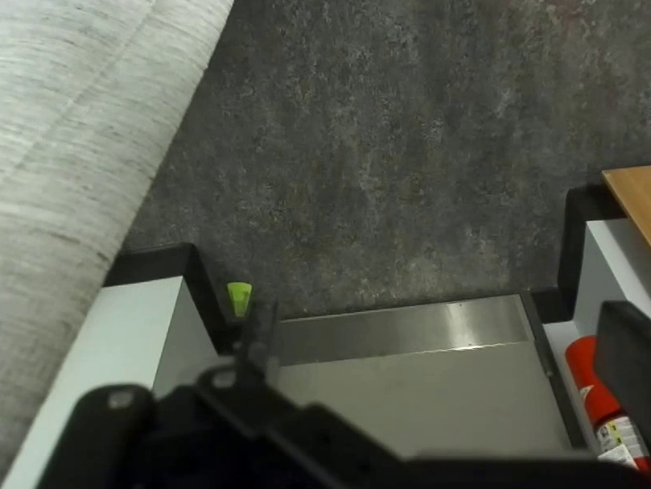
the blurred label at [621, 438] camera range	1.20 m
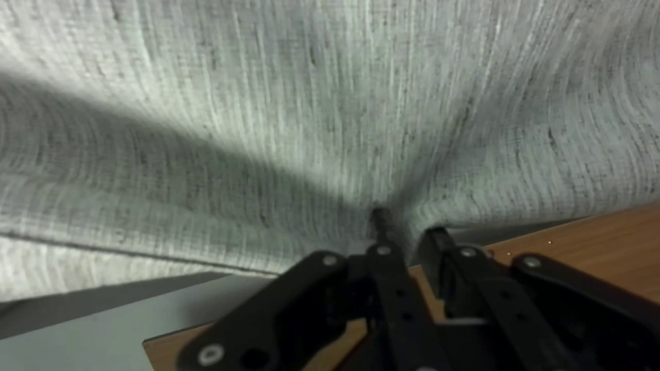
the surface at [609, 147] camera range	0.16 m
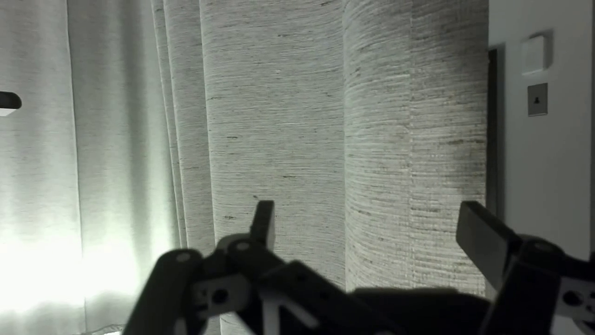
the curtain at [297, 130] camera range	0.35 m
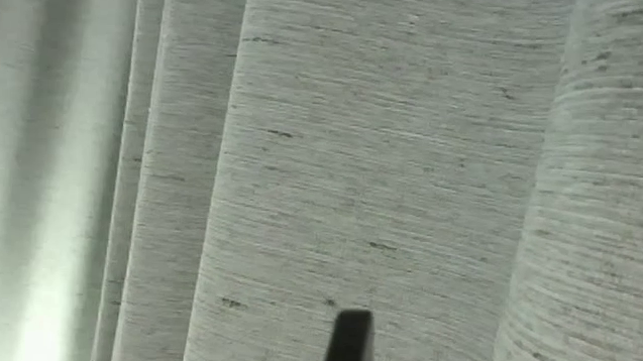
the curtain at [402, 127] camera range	0.35 m
